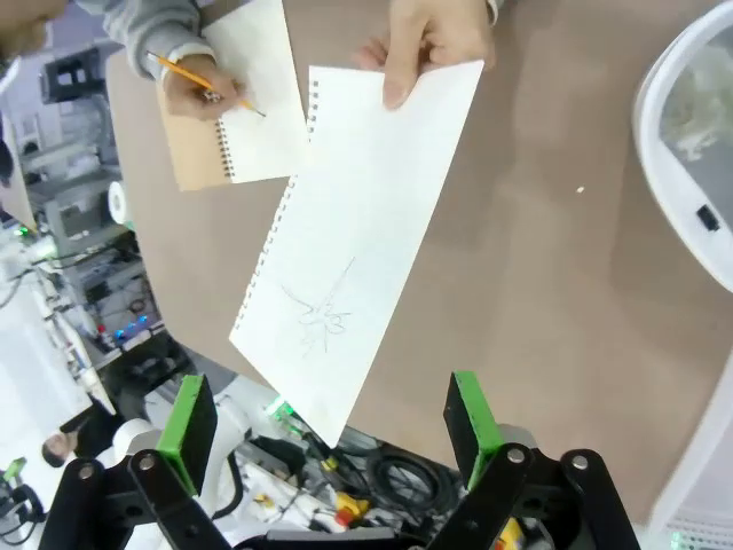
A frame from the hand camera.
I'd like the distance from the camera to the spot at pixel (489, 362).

41.3 centimeters.

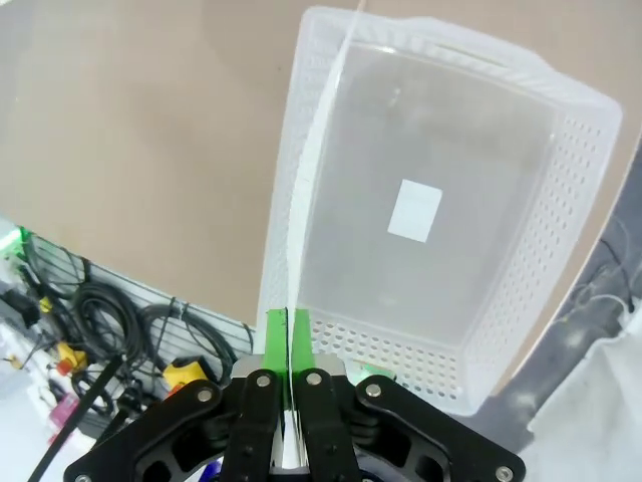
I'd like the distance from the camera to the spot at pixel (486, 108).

25.3 centimeters.

